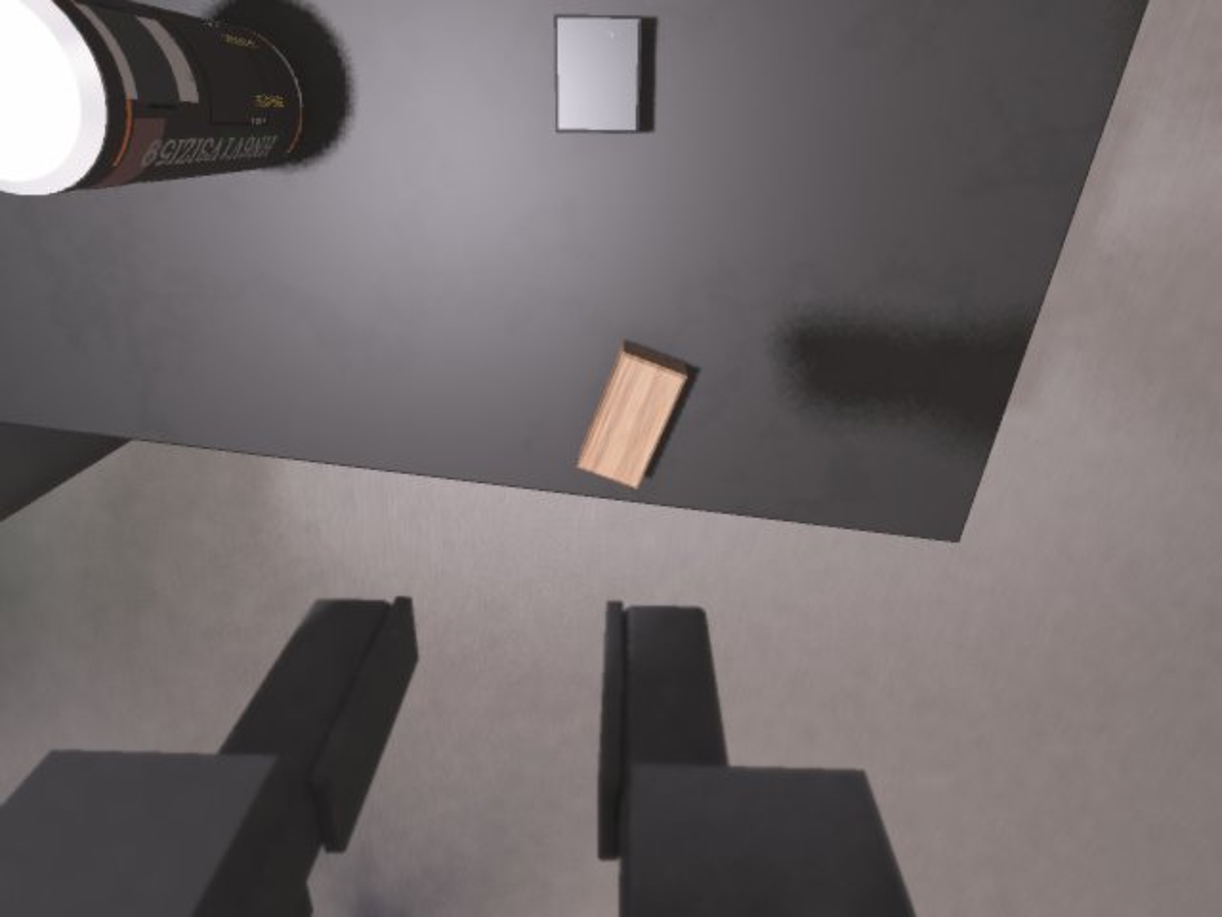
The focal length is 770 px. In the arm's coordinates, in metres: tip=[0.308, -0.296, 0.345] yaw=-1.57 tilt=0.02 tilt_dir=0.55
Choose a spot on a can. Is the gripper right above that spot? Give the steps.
Can: pixel (136, 96)
Going straight down, the gripper lands at: (599, 281)
Gap right in the picture ~ -0.120 m
Gap up in the picture ~ 0.069 m
Picture right, in the arm's axes = (cos(yaw), sin(yaw)) = (cos(-1.57), sin(-1.57)) = (0.001, -1.000)
Picture up, in the arm's axes = (-sin(yaw), cos(yaw)) = (1.000, 0.001)
Move = gap right * picture right + gap up * picture up = -0.120 * (0.001, -1.000) + 0.069 * (1.000, 0.001) = (0.069, 0.120) m
Goal = tip + move = (0.308, -0.296) + (0.069, 0.120) = (0.377, -0.176) m
Distance to move = sqrt(0.069**2 + 0.120**2) = 0.138 m
Lined up (within 0.02 m)? 0.138 >= 0.02, so no
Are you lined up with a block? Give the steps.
Block: pixel (631, 415)
Going straight down, the gripper lands at: (599, 281)
Gap right in the picture ~ 0.015 m
Gap up in the picture ~ -0.055 m
Picture right, in the arm's axes = (cos(yaw), sin(yaw)) = (cos(-1.57), sin(-1.57)) = (0.001, -1.000)
Picture up, in the arm's axes = (-sin(yaw), cos(yaw)) = (1.000, 0.001)
Move = gap right * picture right + gap up * picture up = 0.015 * (0.001, -1.000) + (-0.055) * (1.000, 0.001) = (-0.055, -0.015) m
Goal = tip + move = (0.308, -0.296) + (-0.055, -0.015) = (0.253, -0.311) m
Distance to move = sqrt((-0.055)**2 + (-0.015)**2) = 0.057 m
Lined up (within 0.02 m)? 0.057 >= 0.02, so no
